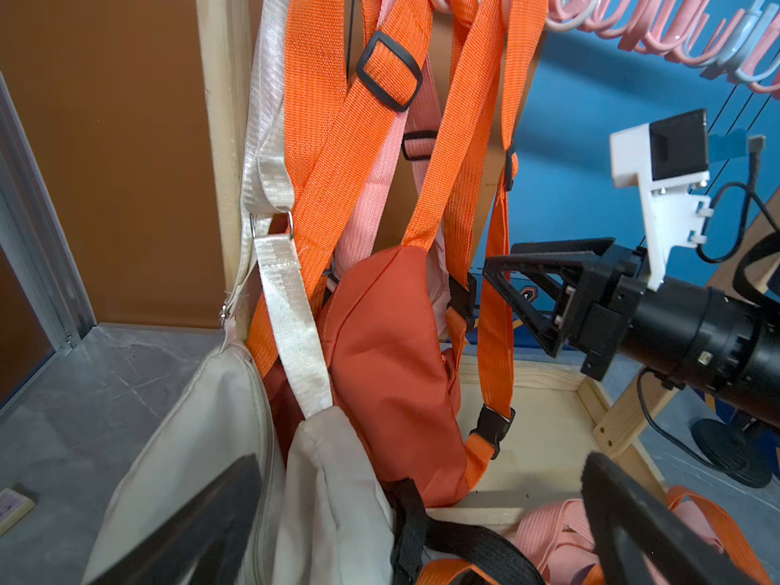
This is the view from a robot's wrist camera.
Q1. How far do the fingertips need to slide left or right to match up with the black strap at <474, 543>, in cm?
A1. right 4.2 centimeters

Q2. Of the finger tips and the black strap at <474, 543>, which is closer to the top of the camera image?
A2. the finger tips

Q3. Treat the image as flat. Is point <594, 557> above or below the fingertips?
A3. below

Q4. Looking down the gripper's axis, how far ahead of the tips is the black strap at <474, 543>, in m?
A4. 0.092 meters

